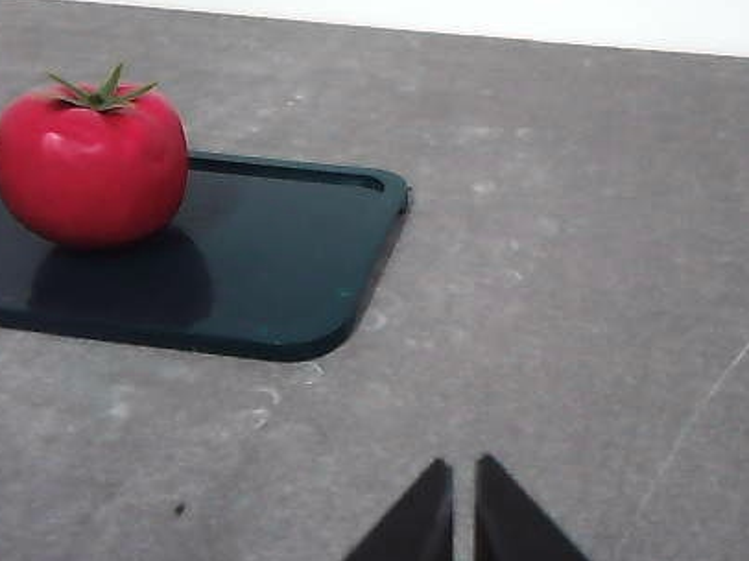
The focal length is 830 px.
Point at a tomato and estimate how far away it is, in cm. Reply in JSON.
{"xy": [89, 159], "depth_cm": 34.2}
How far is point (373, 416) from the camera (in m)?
0.302
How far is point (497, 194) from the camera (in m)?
0.454
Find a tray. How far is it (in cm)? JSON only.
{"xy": [266, 264], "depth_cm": 37.8}
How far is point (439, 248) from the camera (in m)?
0.404
